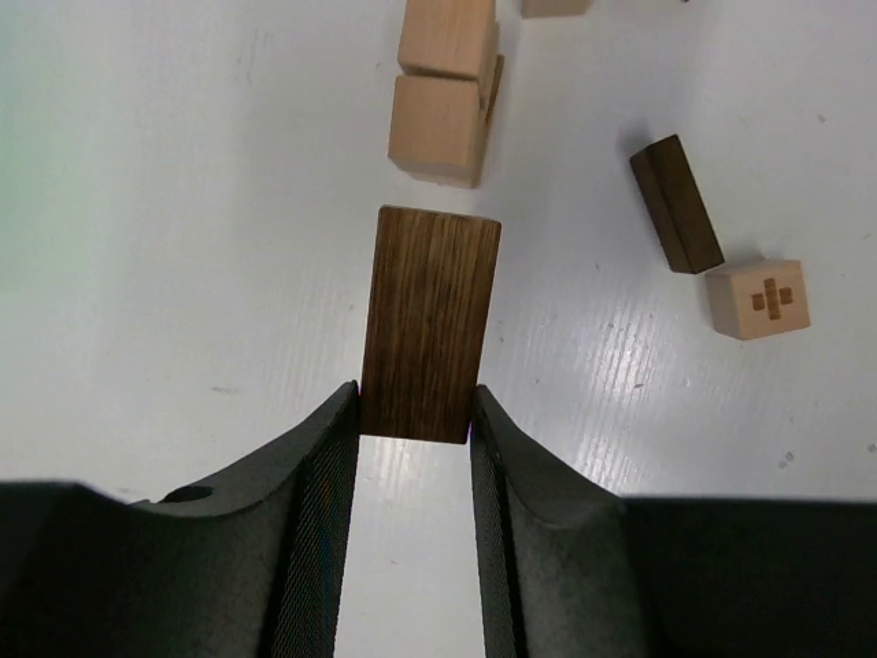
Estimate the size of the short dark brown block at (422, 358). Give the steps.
Actual size ~ 5.8 cm
Edge pixels: (413, 438), (441, 212)
Size in the image = sqrt((441 - 413)**2 + (438 - 212)**2) = 228 px
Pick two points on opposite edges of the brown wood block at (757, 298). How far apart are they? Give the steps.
Actual size ~ 3.1 cm
Edge pixels: (752, 265), (764, 336)
Size in the image = sqrt((764 - 752)**2 + (336 - 265)**2) = 72 px
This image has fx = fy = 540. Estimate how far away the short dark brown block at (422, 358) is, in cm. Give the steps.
Distance from the camera = focal length * actual size / size in the image = 540 * 5.8 / 228 = 13.7 cm
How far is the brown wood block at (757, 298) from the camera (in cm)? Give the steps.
Distance from the camera = focal length * actual size / size in the image = 540 * 3.1 / 72 = 23.2 cm
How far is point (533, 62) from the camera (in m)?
0.254
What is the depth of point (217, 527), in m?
0.055
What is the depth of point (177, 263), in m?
0.287
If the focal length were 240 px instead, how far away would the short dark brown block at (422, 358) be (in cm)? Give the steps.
Distance from the camera = focal length * actual size / size in the image = 240 * 5.8 / 228 = 6.1 cm
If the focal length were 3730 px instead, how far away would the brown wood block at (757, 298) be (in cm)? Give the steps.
Distance from the camera = focal length * actual size / size in the image = 3730 * 3.1 / 72 = 160.6 cm
